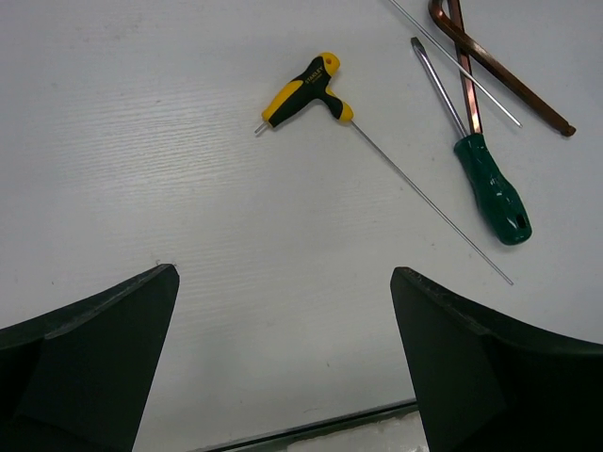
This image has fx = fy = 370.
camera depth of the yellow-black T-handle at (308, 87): 29 cm
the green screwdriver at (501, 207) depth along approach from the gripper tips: 12 cm
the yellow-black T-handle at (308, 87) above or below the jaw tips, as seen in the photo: above
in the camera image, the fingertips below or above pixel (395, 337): above
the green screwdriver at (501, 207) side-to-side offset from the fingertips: right by 17 cm
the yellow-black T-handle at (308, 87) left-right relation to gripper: right
